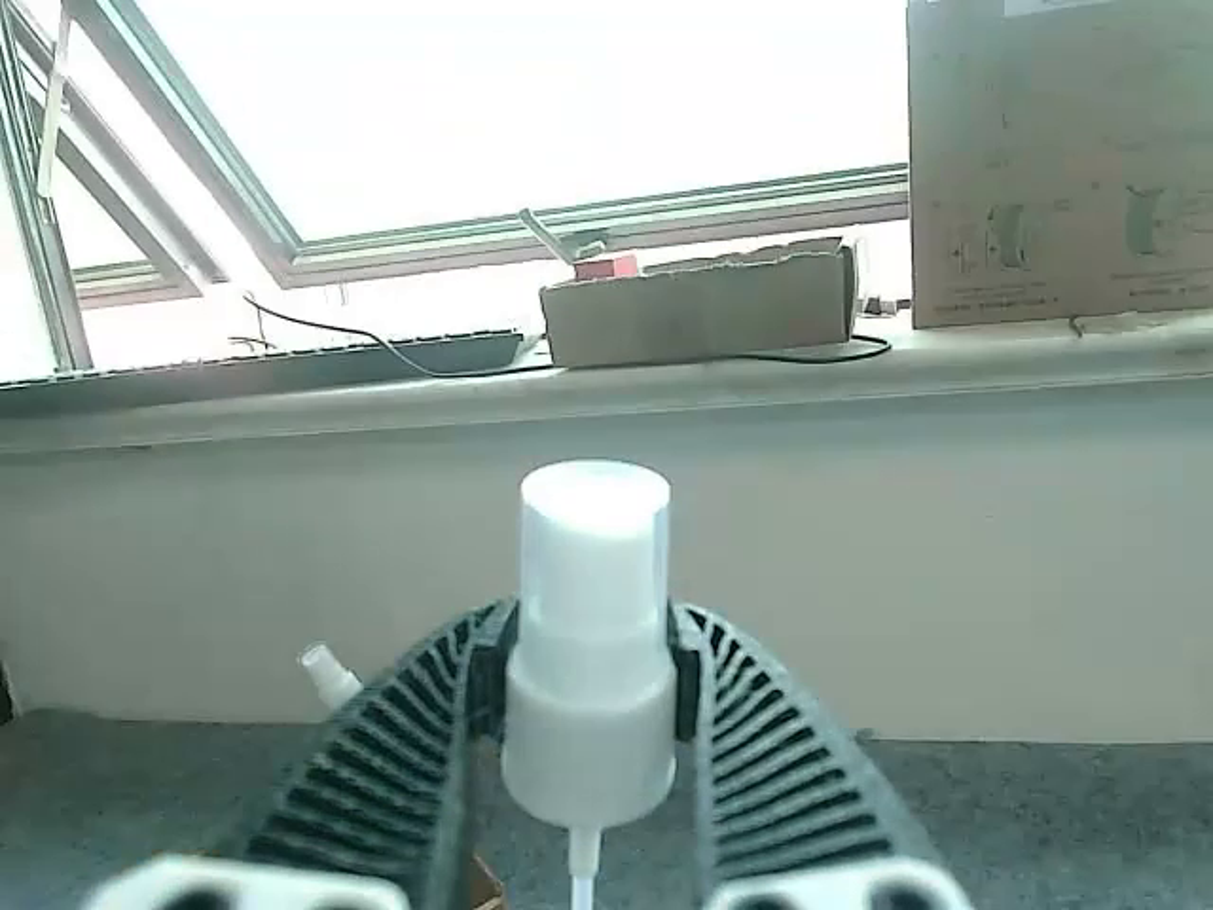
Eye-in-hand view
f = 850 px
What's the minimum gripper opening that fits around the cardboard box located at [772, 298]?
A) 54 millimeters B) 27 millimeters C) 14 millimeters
A
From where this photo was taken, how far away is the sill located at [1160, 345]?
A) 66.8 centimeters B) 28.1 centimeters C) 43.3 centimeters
C
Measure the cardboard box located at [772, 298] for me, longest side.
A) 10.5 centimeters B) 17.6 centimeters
B
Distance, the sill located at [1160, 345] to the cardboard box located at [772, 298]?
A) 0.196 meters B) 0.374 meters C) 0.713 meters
A
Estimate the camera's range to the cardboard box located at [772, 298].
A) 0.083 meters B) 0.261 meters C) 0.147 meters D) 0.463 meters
D
